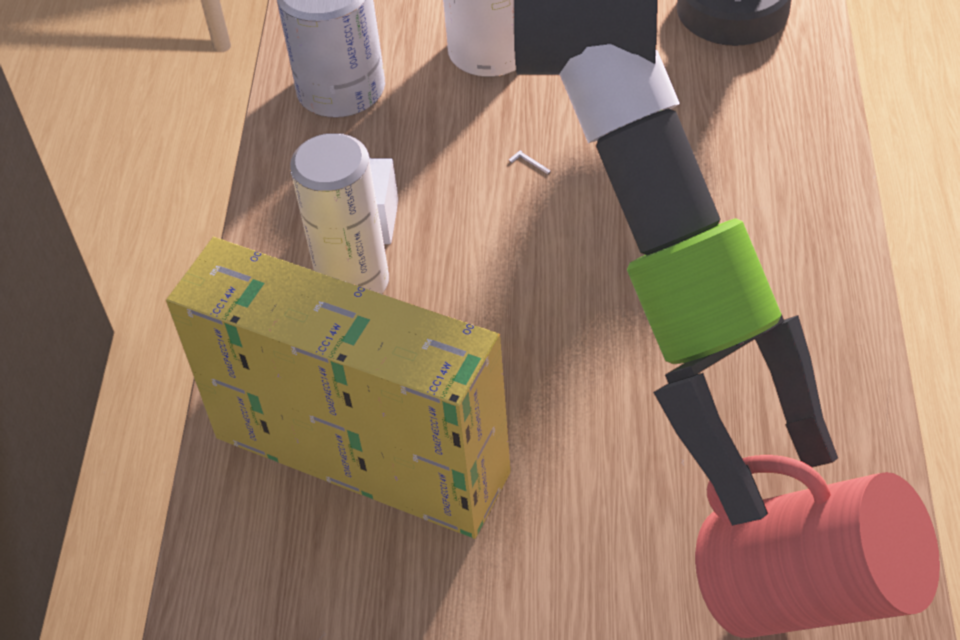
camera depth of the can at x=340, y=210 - 38.3 inches
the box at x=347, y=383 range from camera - 33.6 inches
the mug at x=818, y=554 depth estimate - 31.2 inches
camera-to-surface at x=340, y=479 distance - 37.8 inches
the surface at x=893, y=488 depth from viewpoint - 31.9 inches
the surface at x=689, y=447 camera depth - 31.5 inches
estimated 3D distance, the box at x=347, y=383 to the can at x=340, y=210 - 6.4 inches
